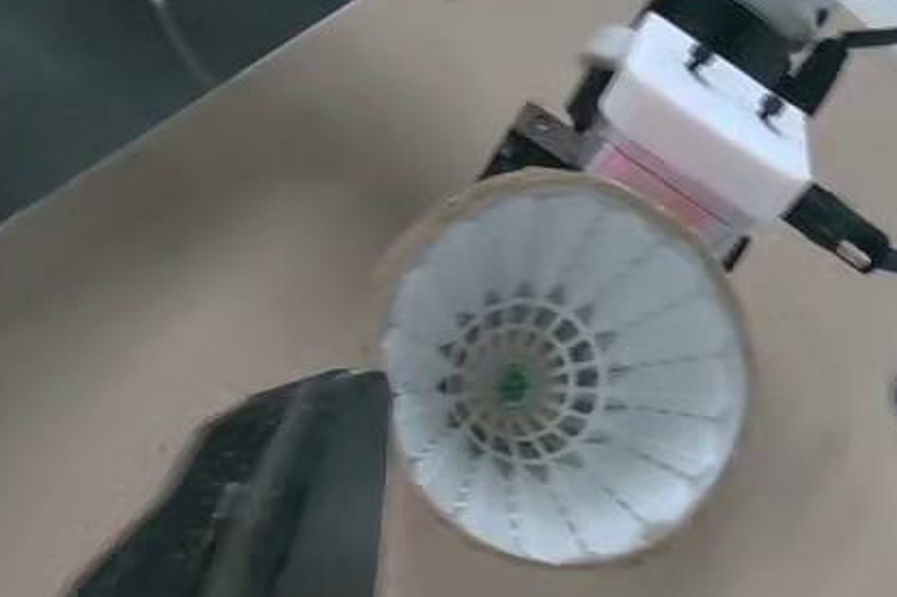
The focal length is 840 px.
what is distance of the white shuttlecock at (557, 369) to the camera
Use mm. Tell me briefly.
From the viewpoint of this photo, the white shuttlecock at (557, 369) is 171 millimetres away.

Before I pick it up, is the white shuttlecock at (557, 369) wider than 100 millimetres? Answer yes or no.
No

